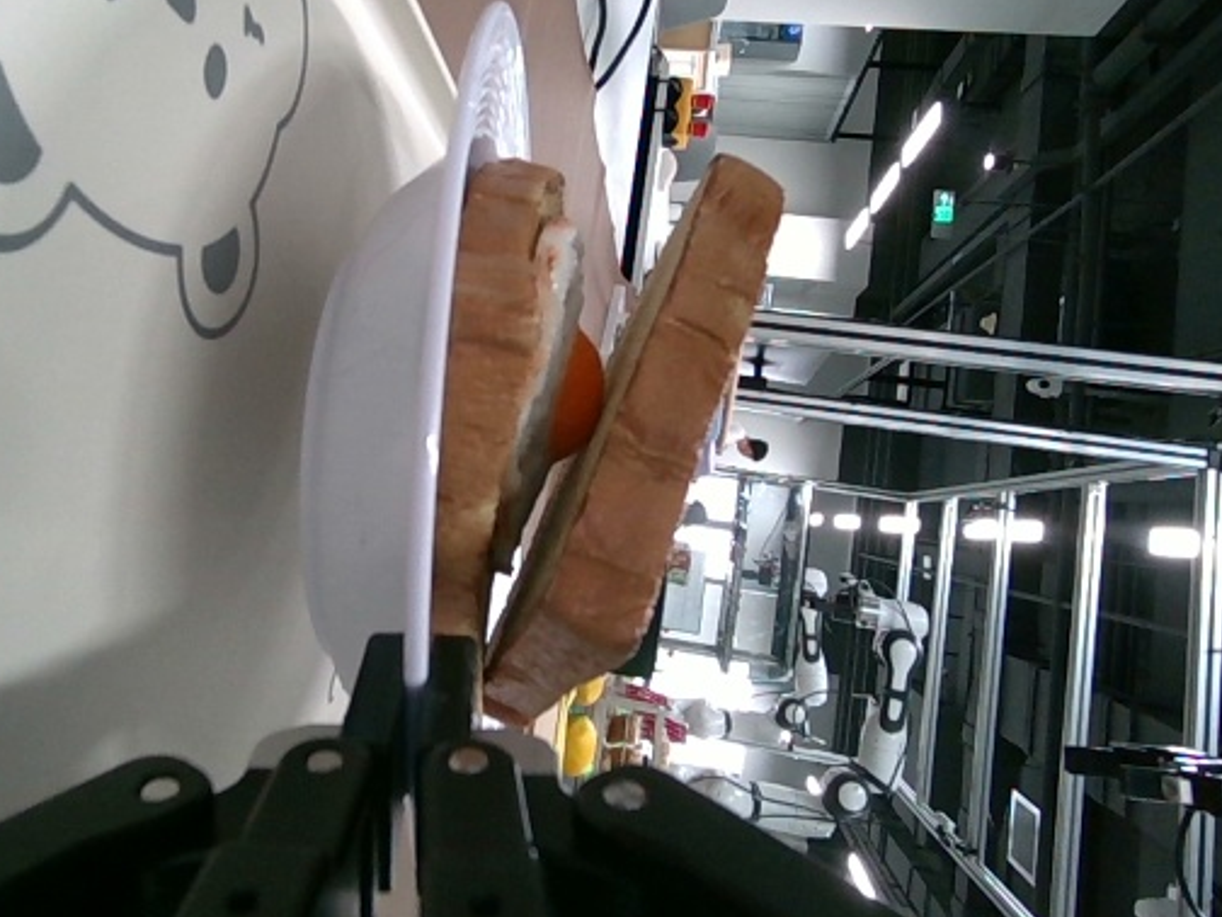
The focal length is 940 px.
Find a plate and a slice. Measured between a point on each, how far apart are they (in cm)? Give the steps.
Plate: pixel (381, 345), depth ≈ 15.7 cm
Slice: pixel (580, 610), depth ≈ 16.5 cm
Gap in the image plane ≈ 5.7 cm
Depth gap = 16.5 − 15.7 = 0.8 cm
Distance = √(gap in the image plane² + depth gap²) = √(5.7² + 0.8²) = 5.8 cm
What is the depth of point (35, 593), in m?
0.153
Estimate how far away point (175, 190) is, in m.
0.181
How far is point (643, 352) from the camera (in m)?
0.177
